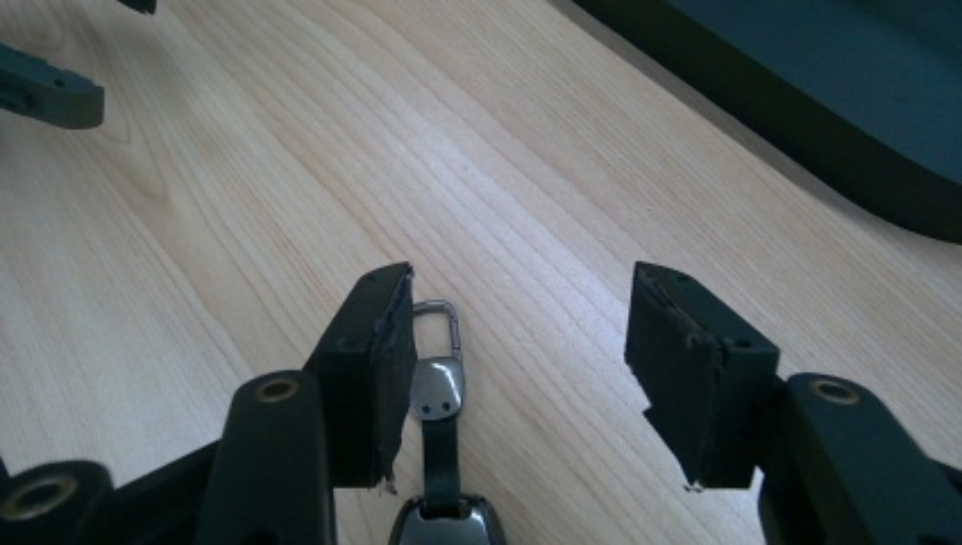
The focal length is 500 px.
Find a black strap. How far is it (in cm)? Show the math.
Location: (439, 430)
Edge pixels: (441, 421), (441, 516)
Apparent size = 516 - 421 = 95 px
Real size ≈ 2.8 cm
Distance from the camera = focal length · real size / apparent size = 500 · 2.8 / 95 = 14.7 cm
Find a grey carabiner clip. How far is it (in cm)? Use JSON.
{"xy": [439, 371], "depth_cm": 16.9}
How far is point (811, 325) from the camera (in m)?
0.174
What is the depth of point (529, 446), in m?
0.168
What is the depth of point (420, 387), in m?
0.168
